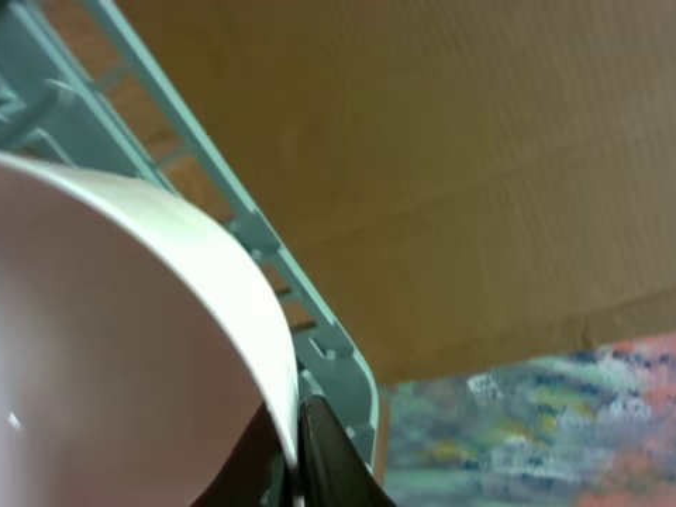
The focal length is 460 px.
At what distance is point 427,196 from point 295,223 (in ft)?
0.428

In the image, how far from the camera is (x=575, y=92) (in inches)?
14.03

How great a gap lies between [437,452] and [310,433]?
0.621 metres

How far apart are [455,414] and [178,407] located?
0.519 m

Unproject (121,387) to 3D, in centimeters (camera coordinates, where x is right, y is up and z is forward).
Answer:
(-6.3, -3.9, 12.8)

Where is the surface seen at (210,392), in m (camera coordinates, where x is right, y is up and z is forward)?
(-0.036, -0.039, 0.124)

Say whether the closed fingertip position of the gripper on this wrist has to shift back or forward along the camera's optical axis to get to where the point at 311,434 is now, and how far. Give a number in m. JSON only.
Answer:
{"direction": "back", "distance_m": 0.021}

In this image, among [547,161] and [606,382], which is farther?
[606,382]

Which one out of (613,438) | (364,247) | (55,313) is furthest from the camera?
(613,438)

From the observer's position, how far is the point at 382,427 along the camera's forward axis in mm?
543

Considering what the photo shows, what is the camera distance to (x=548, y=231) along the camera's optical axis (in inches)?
16.59

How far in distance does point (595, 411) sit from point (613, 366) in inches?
2.74

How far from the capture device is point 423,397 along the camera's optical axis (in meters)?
0.578

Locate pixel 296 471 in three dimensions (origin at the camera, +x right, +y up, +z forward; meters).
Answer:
(-0.007, -0.034, 0.071)

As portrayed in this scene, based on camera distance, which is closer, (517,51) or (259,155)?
(517,51)

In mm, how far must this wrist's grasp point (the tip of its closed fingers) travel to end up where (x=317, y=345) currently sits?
231

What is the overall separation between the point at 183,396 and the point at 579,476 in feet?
2.076

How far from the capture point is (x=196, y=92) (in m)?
0.397

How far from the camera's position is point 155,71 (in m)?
0.235

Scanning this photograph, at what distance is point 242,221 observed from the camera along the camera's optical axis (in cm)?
28.0

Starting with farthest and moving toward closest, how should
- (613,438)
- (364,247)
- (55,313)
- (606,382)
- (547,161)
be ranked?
1. (613,438)
2. (606,382)
3. (364,247)
4. (547,161)
5. (55,313)

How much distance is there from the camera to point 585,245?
1.389 ft

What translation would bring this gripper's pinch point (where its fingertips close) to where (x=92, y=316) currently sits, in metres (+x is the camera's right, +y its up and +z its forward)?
(-0.059, 0.017, 0.027)

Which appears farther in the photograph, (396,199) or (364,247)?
(364,247)

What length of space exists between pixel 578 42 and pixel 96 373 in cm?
36.8

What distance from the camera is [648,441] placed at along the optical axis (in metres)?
0.548

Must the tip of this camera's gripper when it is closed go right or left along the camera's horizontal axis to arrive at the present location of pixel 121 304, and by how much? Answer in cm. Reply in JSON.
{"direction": "left", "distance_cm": 5.0}
